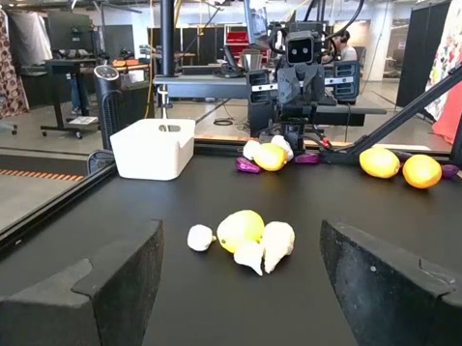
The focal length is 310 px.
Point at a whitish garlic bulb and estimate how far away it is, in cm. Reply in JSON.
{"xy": [249, 251], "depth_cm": 36.4}
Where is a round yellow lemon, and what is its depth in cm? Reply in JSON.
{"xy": [379, 160], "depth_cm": 62.1}
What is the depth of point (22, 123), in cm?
465.4
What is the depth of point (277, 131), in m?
0.734
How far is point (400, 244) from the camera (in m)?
0.412
